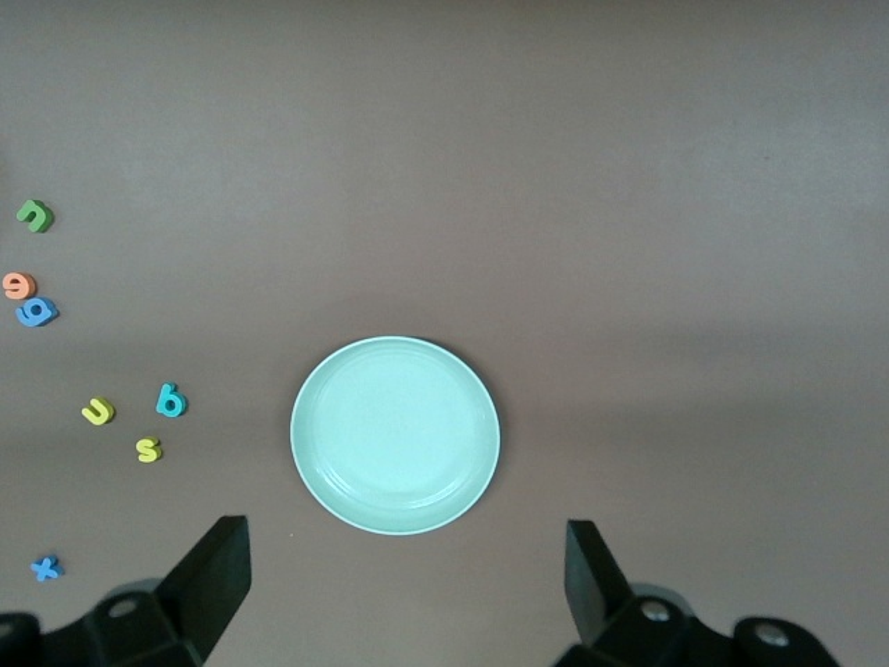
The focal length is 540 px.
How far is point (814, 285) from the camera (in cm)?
48.7
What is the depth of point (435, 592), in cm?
56.4
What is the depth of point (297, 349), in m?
0.520
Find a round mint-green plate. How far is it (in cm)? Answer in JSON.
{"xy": [393, 424], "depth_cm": 52.4}
